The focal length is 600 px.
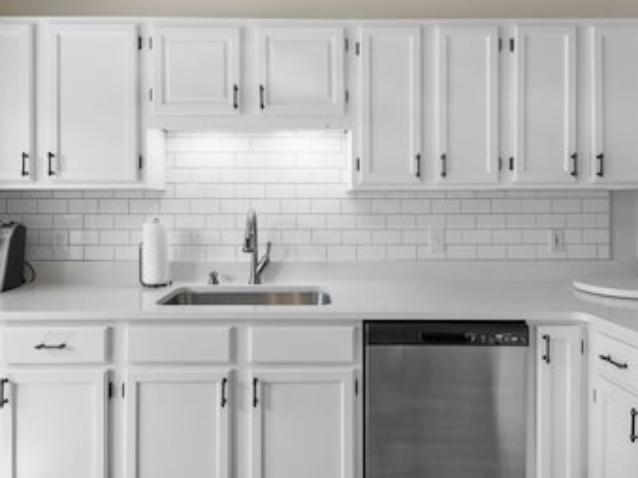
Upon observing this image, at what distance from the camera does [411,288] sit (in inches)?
116

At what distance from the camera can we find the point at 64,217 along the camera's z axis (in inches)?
120

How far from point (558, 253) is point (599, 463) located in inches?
43.3

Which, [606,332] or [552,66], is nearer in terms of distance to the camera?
[606,332]

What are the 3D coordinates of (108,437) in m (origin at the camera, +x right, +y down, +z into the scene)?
(-0.83, 0.77, 2.38)

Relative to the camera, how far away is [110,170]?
8.93ft

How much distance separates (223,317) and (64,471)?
87 cm

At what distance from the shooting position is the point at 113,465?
7.88ft

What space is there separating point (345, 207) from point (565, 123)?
111 centimetres

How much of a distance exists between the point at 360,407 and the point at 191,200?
1.35m

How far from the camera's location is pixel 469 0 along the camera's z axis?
302 centimetres

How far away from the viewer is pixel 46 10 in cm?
298

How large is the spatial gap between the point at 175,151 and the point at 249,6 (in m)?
0.83

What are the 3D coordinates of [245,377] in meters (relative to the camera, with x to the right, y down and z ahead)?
(-0.29, 0.54, 2.39)

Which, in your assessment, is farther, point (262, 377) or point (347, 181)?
point (347, 181)

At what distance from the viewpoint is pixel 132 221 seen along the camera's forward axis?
3.07 m

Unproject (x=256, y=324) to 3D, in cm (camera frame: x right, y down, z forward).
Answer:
(-25, 33, 238)

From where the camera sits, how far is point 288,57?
2688 mm

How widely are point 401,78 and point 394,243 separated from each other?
0.85 meters

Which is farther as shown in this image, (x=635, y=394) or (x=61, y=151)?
(x=61, y=151)

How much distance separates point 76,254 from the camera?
3.05 metres
